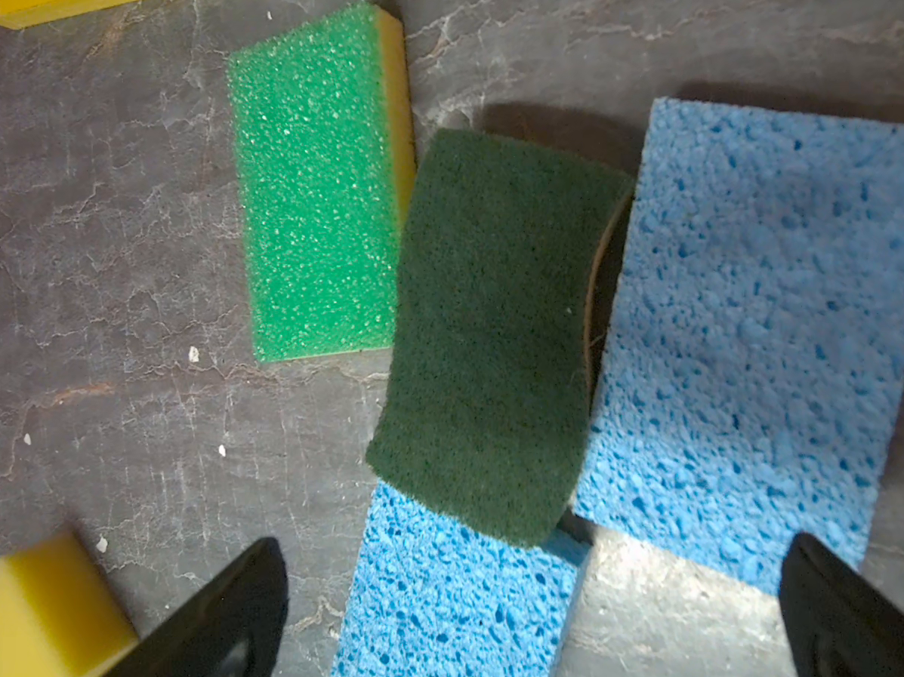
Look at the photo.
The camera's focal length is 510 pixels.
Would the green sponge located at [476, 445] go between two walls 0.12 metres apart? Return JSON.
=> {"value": true}
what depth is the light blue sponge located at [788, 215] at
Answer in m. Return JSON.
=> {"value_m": 0.134}
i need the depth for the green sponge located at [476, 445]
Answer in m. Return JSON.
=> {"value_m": 0.156}
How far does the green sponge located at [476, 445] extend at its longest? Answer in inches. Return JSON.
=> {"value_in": 4.3}
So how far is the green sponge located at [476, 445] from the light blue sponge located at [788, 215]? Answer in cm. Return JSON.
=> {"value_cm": 10.7}
